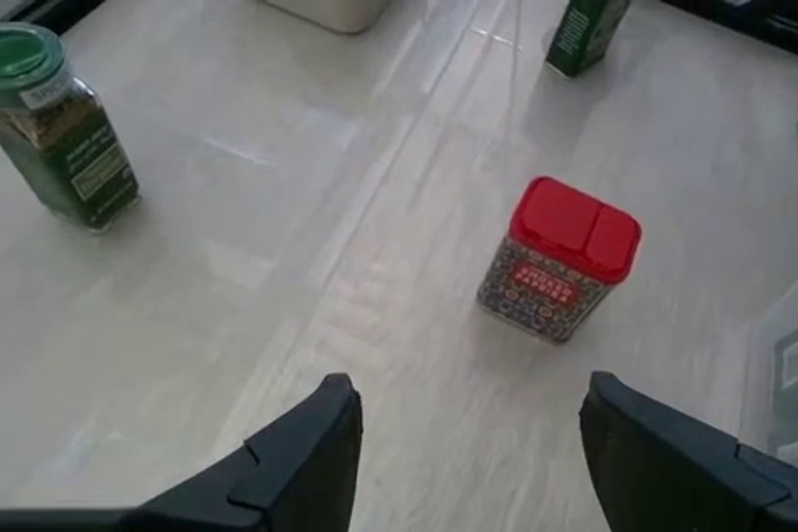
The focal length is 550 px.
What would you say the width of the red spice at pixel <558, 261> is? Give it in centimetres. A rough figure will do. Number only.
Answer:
6
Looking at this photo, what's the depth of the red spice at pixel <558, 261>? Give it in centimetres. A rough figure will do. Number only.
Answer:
29
